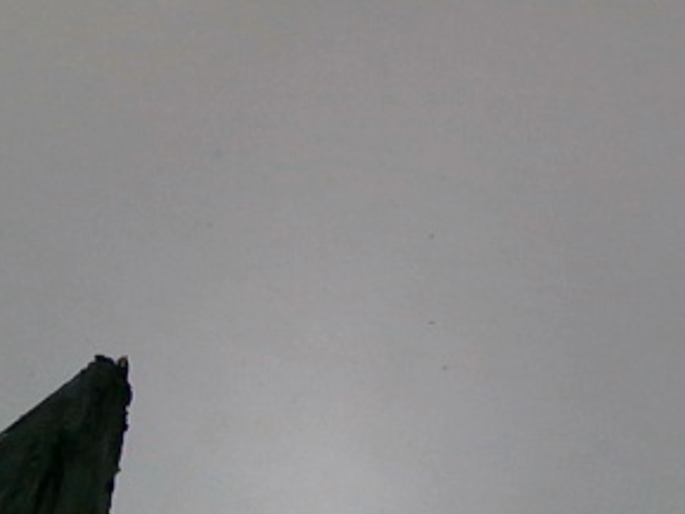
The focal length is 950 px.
Question: The spot at pixel (x=155, y=235) closer than the spot at pixel (x=487, y=415)? Write 1 for yes and 0 for no.
Answer: 0

Question: does the spot at pixel (x=525, y=181) sit further than 0.7 metres away from the lens
Write 1 for yes and 0 for no.
Answer: 0

Question: Who is nearer to the camera, the spot at pixel (x=453, y=112) or the spot at pixel (x=323, y=337)?
Answer: the spot at pixel (x=323, y=337)

Question: Depth estimate for the spot at pixel (x=574, y=216), please.
Answer: 0.312 metres

Question: Give the depth of the spot at pixel (x=86, y=228) relative to the camera.
Answer: 0.320 metres

Question: What's the as-the-crow-flies distance from the spot at pixel (x=487, y=415) to the spot at pixel (x=86, y=228)?
Answer: 0.152 metres

Question: From the spot at pixel (x=453, y=112), how far is the spot at pixel (x=574, y=216)?
Answer: 0.085 metres

